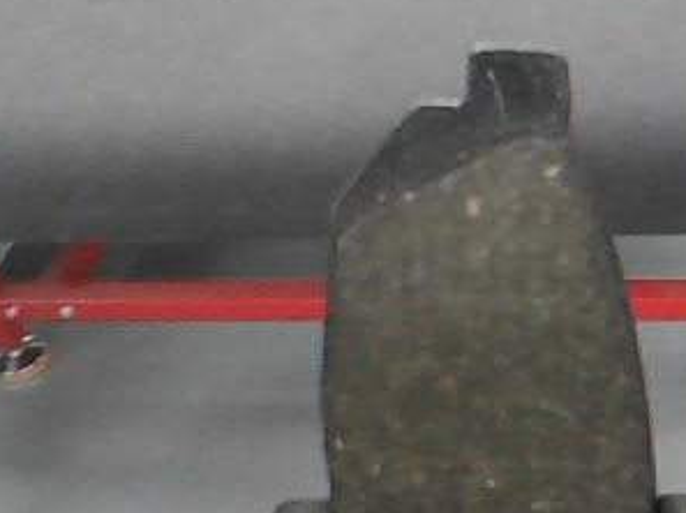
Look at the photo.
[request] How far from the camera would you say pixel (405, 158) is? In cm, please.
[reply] 12.5 centimetres from the camera.
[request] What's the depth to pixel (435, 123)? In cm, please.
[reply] It's about 12.8 centimetres away.
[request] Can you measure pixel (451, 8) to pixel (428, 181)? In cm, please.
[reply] They're about 58.8 centimetres apart.
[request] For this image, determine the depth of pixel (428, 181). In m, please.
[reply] Looks like 0.122 metres.
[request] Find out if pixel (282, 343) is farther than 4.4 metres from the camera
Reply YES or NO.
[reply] NO
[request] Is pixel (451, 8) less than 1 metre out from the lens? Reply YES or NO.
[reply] YES
